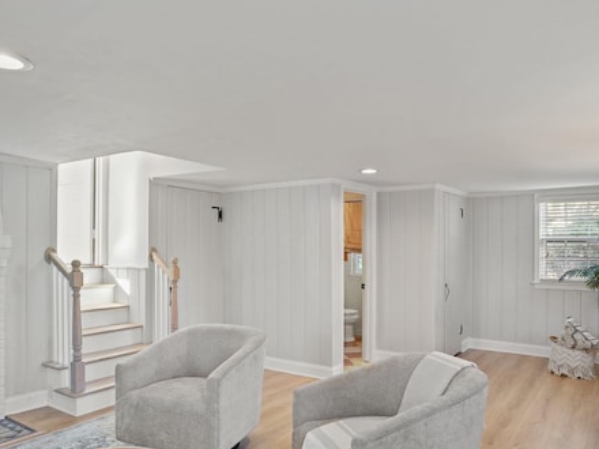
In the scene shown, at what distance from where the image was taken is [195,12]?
1574mm

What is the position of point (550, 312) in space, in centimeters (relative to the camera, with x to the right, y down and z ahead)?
(316, 110, 595)

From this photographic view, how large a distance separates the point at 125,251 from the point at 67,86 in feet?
10.7

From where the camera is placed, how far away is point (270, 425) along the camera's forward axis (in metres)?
3.78

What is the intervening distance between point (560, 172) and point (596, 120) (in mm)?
2059

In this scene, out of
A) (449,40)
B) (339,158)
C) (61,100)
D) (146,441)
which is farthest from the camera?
(339,158)

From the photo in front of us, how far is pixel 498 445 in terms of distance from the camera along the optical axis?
3.36 meters

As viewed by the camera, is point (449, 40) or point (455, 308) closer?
point (449, 40)

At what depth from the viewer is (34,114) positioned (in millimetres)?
2836

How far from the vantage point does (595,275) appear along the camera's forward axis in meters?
5.14

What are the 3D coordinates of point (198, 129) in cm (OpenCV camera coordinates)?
(-62, -58, 309)

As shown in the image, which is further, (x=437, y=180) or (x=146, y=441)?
(x=437, y=180)

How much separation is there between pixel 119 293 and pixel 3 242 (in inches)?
61.3

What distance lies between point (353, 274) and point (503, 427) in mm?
3955

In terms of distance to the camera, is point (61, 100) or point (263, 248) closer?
point (61, 100)

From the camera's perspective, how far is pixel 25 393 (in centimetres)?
428

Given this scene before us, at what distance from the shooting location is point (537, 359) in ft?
19.1

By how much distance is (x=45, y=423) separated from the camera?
3904 mm

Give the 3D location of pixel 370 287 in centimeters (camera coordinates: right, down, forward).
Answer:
(87, 77, 586)

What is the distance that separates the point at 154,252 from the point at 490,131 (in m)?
3.53

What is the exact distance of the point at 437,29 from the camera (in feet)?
5.38

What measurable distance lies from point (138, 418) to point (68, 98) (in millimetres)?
1942

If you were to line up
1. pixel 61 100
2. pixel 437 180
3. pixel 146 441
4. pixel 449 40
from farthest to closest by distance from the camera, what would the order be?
pixel 437 180, pixel 146 441, pixel 61 100, pixel 449 40
